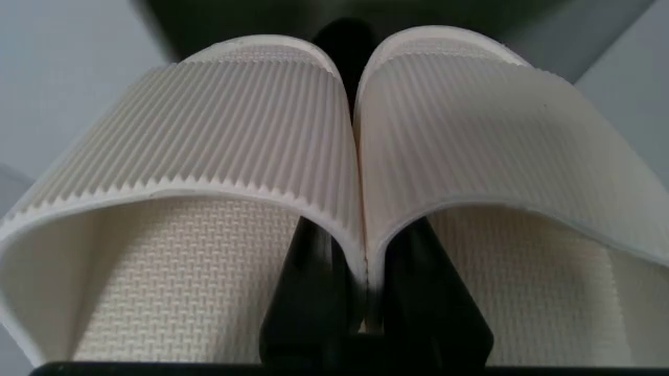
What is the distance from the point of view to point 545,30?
293 millimetres

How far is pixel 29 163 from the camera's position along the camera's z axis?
0.365 meters

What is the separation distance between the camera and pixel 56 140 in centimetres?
31.8

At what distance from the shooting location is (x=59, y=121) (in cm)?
29.0

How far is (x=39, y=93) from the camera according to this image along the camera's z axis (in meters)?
0.256
